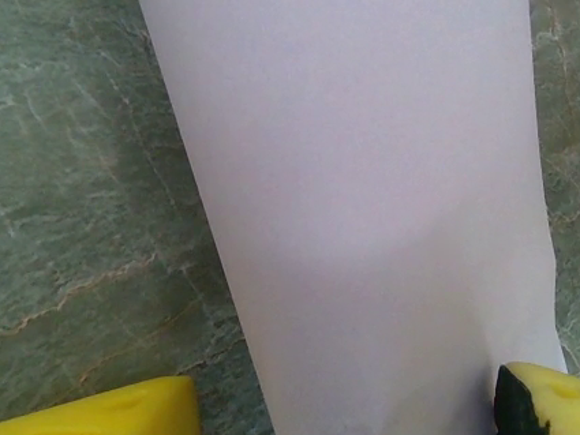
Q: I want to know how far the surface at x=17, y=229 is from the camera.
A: I'd estimate 9.0 cm.
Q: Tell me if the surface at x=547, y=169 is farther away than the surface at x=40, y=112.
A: Yes
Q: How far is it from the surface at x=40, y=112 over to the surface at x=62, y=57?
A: 1.0 cm
